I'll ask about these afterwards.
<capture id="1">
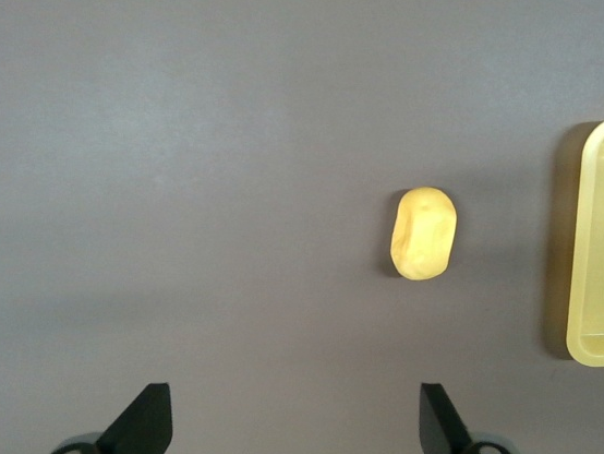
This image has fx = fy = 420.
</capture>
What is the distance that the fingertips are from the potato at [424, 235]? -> roughly 28.7 centimetres
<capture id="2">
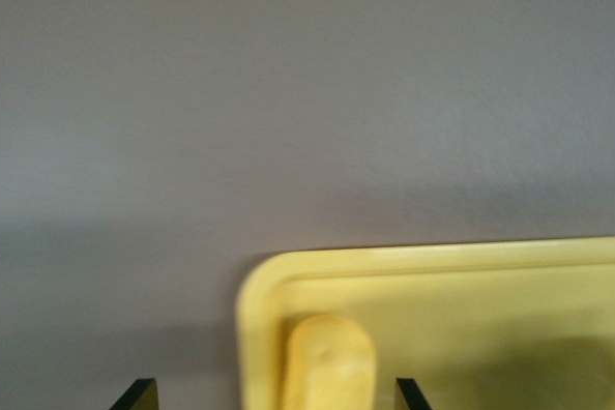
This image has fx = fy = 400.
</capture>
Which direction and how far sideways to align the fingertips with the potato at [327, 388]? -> right by 2.6 centimetres
